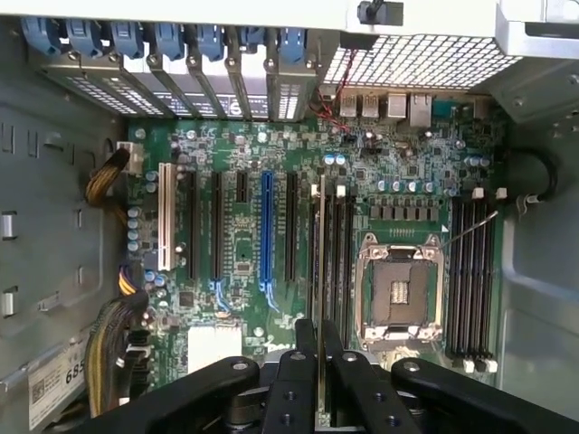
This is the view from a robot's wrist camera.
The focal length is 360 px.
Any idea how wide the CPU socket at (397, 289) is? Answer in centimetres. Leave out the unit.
7.8
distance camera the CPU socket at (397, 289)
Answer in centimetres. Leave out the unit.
30.8
